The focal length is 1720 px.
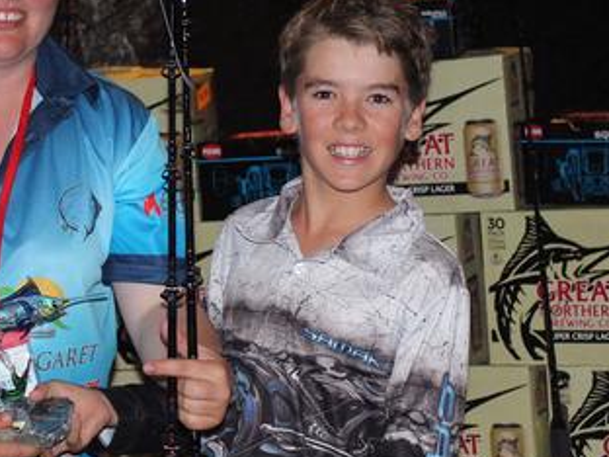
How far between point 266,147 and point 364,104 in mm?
1791

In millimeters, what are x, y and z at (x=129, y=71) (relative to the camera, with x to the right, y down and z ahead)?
(-440, -396, 4306)

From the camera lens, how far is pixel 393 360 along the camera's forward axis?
2.18 meters

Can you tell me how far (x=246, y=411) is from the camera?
2241mm

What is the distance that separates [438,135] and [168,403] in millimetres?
2155

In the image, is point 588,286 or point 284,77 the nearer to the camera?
point 284,77

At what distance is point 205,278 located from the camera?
4085 millimetres

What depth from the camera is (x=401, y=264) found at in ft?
7.27

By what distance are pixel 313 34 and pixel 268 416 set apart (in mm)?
522

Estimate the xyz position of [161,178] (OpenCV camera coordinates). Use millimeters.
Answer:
(-196, -68, 2338)

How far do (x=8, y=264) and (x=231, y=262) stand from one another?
38cm

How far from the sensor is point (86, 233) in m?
2.22

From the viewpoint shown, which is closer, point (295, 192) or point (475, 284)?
point (295, 192)

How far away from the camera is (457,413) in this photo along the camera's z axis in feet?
7.07

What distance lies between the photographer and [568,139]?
4.18 meters

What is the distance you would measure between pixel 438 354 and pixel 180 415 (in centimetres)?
33

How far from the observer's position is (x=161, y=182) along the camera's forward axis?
2.34m

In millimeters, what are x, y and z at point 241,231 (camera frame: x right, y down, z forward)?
(-89, 4, 2414)

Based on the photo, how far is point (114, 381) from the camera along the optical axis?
4208mm

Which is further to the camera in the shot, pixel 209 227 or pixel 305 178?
pixel 209 227

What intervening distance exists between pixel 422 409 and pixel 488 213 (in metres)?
2.13
